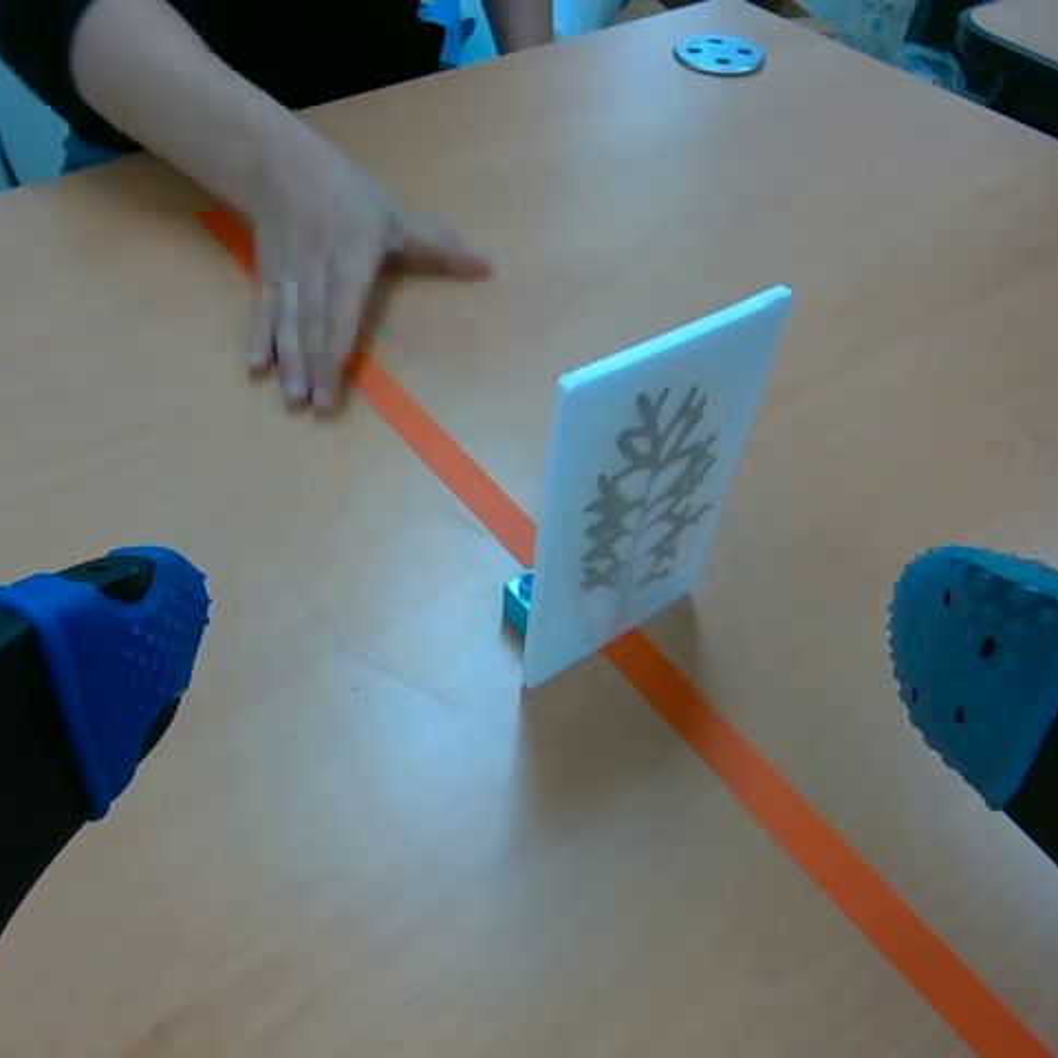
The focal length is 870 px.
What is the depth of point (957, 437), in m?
0.45
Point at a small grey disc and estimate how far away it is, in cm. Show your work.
Position in the image: (726, 56)
Endpoints: (675, 56), (763, 56)
Apparent span = 763 - 675 = 88 px
Physical span ~ 7.7 cm
Distance from the camera = focal length * physical span / apparent span = 870 * 7.7 / 88 = 76.1 cm
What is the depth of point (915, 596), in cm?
10.1
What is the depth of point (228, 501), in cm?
40.1
